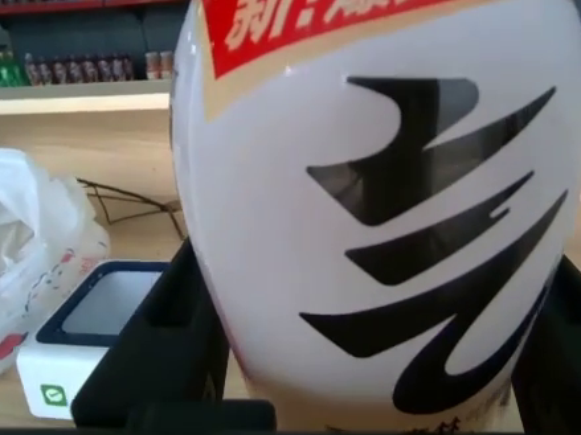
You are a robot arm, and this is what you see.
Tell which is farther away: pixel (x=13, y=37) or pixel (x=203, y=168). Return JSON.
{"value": "pixel (x=13, y=37)"}
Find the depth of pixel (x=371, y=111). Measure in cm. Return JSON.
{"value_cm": 5.3}
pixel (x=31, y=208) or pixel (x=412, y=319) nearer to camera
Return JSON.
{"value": "pixel (x=412, y=319)"}
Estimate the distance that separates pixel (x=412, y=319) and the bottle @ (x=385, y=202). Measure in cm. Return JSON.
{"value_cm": 2.0}
